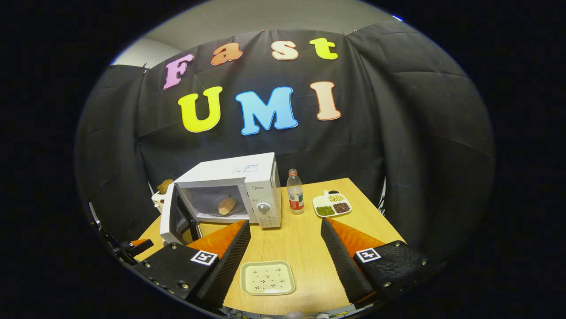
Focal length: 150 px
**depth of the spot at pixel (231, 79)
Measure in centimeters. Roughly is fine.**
The spot at pixel (231, 79) lies at roughly 70 cm from the camera.

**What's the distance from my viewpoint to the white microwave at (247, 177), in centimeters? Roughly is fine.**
In camera coordinates, the white microwave at (247, 177) has a depth of 43 cm.

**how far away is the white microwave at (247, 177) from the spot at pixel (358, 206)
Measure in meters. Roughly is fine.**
The 3D distance between the spot at pixel (358, 206) and the white microwave at (247, 177) comes to 0.47 m.

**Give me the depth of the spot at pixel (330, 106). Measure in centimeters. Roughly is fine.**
From where the picture was taken, the spot at pixel (330, 106) is about 78 cm away.

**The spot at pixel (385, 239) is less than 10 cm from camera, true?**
No.

